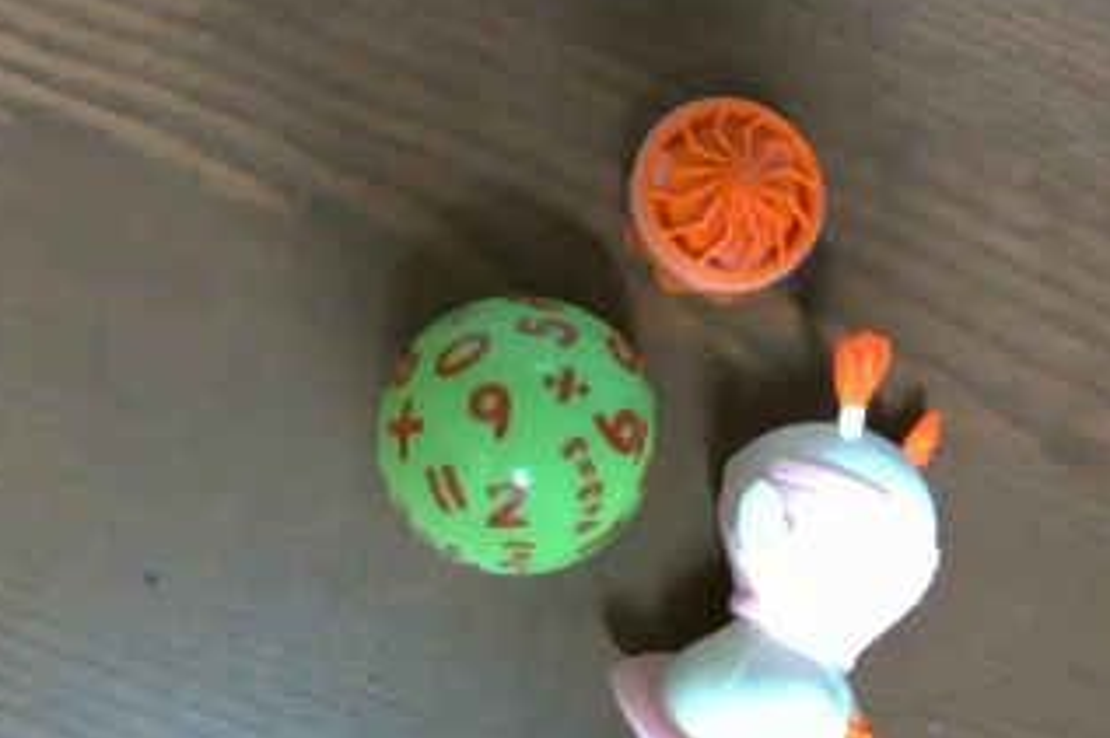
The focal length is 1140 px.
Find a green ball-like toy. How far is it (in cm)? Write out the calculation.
Position in the image: (516, 403)
Edges: (379, 435), (653, 435)
Apparent span = 653 - 379 = 274 px
Real span ~ 6.1 cm
Distance from the camera = focal length * real span / apparent span = 1140 * 6.1 / 274 = 25.4 cm
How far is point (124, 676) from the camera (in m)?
0.288
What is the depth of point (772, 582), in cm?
26.7
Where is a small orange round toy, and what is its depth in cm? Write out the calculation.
Position in the image: (726, 180)
Edges: (726, 99), (726, 299)
Apparent span = 299 - 99 = 200 px
Real span ~ 5.3 cm
Distance from the camera = focal length * real span / apparent span = 1140 * 5.3 / 200 = 30.2 cm
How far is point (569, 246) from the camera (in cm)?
31.6
